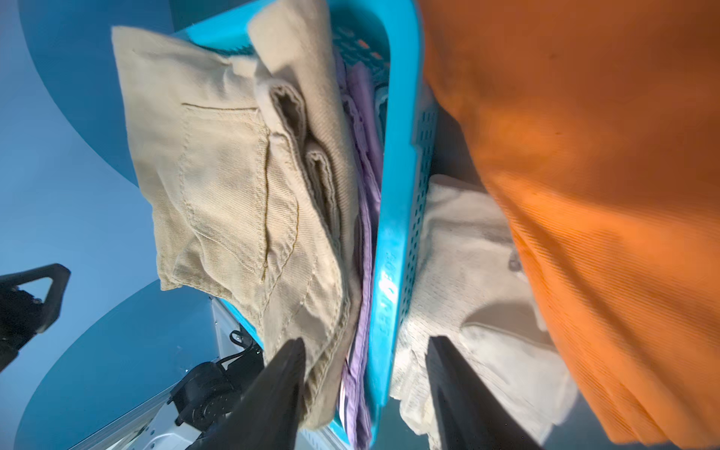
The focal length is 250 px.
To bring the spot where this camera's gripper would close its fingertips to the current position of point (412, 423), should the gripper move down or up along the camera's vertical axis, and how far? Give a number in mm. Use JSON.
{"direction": "down", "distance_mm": 141}

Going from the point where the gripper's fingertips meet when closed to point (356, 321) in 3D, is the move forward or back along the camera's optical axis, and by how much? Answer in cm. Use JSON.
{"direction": "forward", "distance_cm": 6.1}

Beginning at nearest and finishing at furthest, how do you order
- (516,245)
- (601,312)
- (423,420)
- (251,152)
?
(601,312) < (516,245) < (251,152) < (423,420)

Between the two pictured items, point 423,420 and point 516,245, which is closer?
point 516,245

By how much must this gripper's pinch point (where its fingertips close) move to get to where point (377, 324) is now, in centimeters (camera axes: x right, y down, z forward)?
(0.7, 0.7, 5.6)

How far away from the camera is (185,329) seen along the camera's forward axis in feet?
2.327

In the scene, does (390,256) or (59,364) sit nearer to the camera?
(390,256)

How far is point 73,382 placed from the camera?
55.2cm

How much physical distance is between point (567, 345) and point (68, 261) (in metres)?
0.775

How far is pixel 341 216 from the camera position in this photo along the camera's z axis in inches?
5.76

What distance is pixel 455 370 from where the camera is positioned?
0.073 metres

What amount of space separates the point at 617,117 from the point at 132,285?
82.4 cm

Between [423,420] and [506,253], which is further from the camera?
[423,420]

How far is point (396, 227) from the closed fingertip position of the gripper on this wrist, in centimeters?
6.0

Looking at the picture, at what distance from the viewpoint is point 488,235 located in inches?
6.79

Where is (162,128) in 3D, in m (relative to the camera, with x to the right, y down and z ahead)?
(-0.184, -0.080, 0.237)

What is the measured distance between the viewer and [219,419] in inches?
17.28

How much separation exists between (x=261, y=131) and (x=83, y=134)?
0.540m

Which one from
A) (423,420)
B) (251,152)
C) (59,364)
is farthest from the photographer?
(59,364)

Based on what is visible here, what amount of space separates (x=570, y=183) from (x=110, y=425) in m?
0.990

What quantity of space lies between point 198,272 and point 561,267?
12.25 inches

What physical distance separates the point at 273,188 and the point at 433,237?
0.125 meters

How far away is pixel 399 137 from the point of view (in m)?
0.117

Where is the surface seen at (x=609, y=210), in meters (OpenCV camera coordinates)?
(0.114, -0.004, 0.114)

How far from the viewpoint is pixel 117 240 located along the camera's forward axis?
547 millimetres

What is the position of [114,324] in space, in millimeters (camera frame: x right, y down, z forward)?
(-564, 227, 583)

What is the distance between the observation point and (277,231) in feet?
0.589
